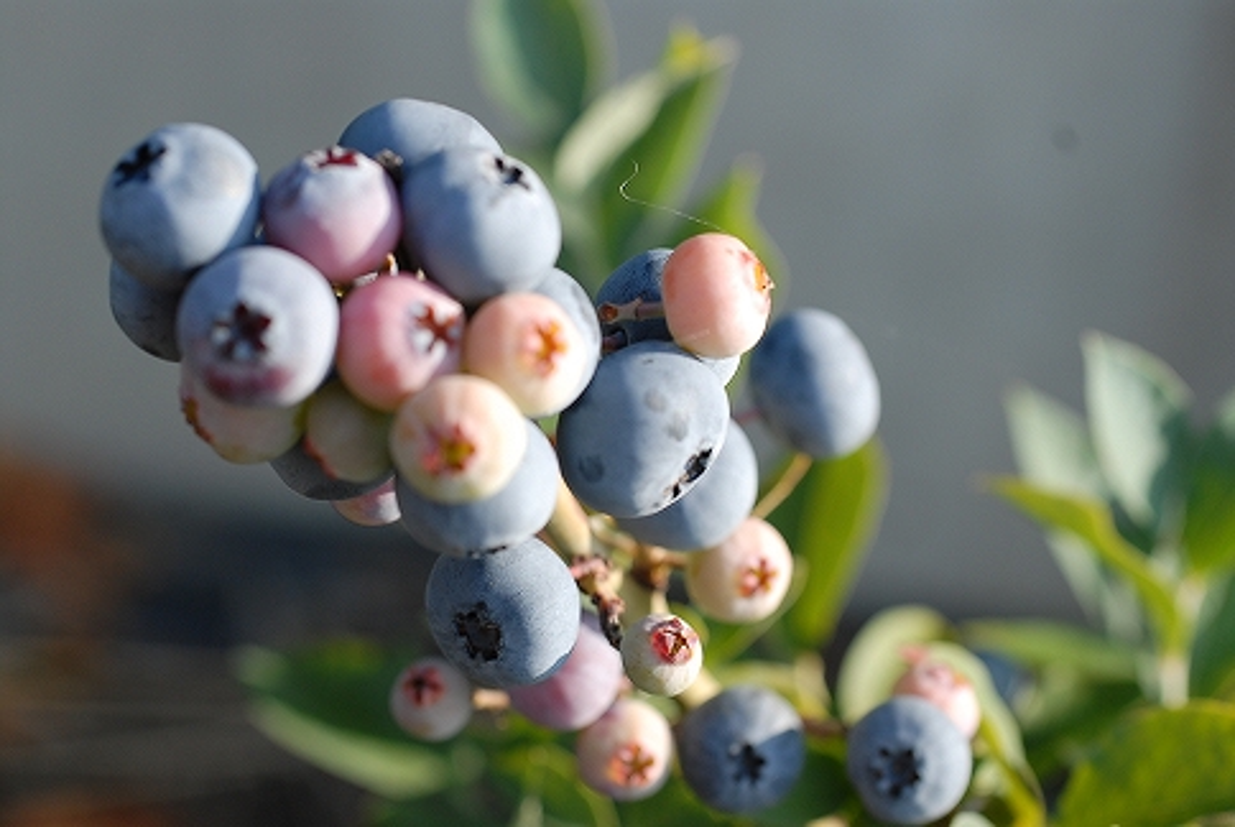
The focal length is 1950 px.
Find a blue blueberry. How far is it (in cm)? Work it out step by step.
Location: (641, 430)
Endpoints: (580, 499), (702, 363)
Size in pixels = √((702 - 580)² + (499 - 363)²) = 183 px
Real size ≈ 1.5 cm
Depth = focal length · real size / size in pixels = 1950 · 1.5 / 183 = 16.0 cm
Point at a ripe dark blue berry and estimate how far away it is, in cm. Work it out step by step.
Location: (741, 749)
Endpoints: (690, 784), (794, 710)
Size in pixels = √((794 - 690)² + (784 - 710)²) = 128 px
Real size ≈ 1.3 cm
Depth = focal length · real size / size in pixels = 1950 · 1.3 / 128 = 19.8 cm
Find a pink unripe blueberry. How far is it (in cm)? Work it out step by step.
Location: (458, 440)
Endpoints: (391, 458), (526, 422)
Size in pixels = √((526 - 391)² + (458 - 422)²) = 140 px
Real size ≈ 1.1 cm
Depth = focal length · real size / size in pixels = 1950 · 1.1 / 140 = 15.3 cm
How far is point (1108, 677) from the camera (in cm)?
24.8
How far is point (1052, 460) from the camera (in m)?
0.270
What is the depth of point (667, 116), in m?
0.250
